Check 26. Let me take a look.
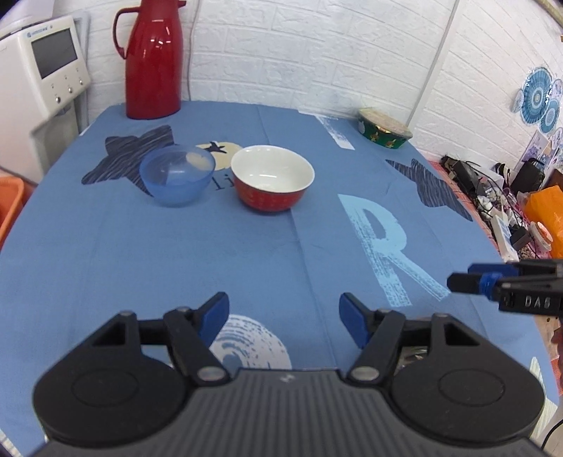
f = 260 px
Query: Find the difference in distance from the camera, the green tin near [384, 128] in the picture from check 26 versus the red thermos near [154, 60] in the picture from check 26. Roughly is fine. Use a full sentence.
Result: Along the optical axis, the green tin near [384, 128] in the picture from check 26 is offset behind the red thermos near [154, 60] in the picture from check 26 by 0.19 metres.
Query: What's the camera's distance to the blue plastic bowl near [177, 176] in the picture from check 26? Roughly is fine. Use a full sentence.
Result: Looking through the camera, the blue plastic bowl near [177, 176] in the picture from check 26 is about 0.34 metres away.
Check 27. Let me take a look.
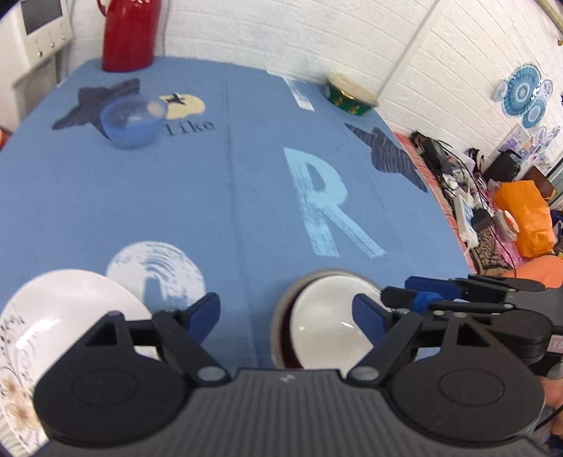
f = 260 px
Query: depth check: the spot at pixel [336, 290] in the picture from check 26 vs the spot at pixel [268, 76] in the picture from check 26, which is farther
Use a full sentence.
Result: Of the spot at pixel [336, 290] in the picture from check 26 and the spot at pixel [268, 76] in the picture from check 26, the one with the larger depth is the spot at pixel [268, 76] in the picture from check 26.
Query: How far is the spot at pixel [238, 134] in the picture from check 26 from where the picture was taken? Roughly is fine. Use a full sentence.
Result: The distance between the lens and the spot at pixel [238, 134] in the picture from check 26 is 0.48 metres.
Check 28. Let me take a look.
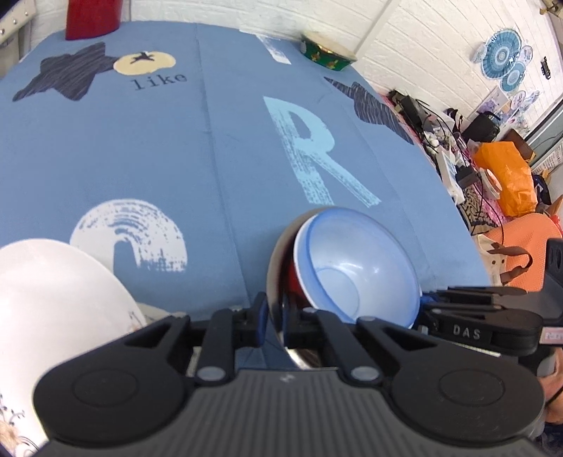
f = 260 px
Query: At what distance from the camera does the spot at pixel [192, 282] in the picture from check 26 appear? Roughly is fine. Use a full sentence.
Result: The spot at pixel [192, 282] in the picture from check 26 has a depth from the camera of 0.25 metres.
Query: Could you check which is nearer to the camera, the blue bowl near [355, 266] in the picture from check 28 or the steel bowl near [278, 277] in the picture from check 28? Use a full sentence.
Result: Of the blue bowl near [355, 266] in the picture from check 28 and the steel bowl near [278, 277] in the picture from check 28, the shallower in depth is the steel bowl.
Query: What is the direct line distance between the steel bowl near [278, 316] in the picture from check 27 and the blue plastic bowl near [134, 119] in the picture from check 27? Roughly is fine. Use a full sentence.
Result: The real-world distance between the steel bowl near [278, 316] in the picture from check 27 and the blue plastic bowl near [134, 119] in the picture from check 27 is approximately 0.35 metres.
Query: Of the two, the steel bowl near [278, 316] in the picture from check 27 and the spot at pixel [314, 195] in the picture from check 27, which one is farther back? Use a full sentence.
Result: Of the steel bowl near [278, 316] in the picture from check 27 and the spot at pixel [314, 195] in the picture from check 27, the one farther from the camera is the spot at pixel [314, 195] in the picture from check 27.
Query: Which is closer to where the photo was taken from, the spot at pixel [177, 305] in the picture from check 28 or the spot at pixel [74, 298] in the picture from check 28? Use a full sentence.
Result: Of the two, the spot at pixel [177, 305] in the picture from check 28 and the spot at pixel [74, 298] in the picture from check 28, the one nearest the camera is the spot at pixel [74, 298] in the picture from check 28.
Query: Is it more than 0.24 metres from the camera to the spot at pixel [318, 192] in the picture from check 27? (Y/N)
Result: Y
